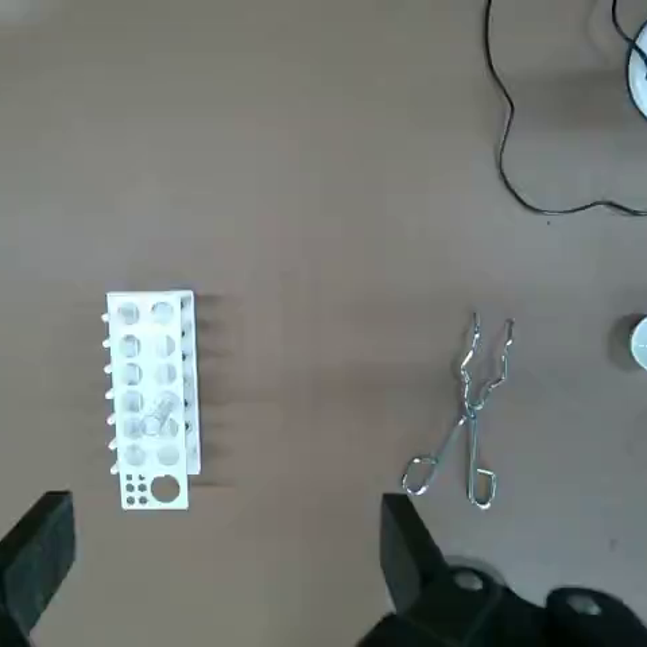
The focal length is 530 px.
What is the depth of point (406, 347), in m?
0.61
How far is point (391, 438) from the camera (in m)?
0.62
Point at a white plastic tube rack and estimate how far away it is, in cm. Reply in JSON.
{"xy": [152, 399], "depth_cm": 52.6}
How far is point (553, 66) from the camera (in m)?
0.57
